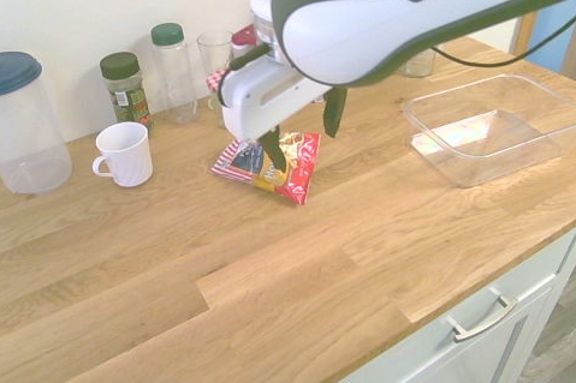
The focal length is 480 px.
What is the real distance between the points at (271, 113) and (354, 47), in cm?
20.8
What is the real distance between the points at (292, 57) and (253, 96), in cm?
13.7
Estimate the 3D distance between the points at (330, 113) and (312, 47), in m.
0.295
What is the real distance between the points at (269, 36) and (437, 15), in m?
0.203
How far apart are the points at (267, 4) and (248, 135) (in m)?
0.138
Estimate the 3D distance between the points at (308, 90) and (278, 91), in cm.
4.5
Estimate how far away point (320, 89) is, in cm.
54.3
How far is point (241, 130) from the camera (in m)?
0.496
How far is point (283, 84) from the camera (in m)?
0.500
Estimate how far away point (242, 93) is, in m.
0.466
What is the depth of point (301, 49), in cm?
33.0
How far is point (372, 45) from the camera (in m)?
0.307
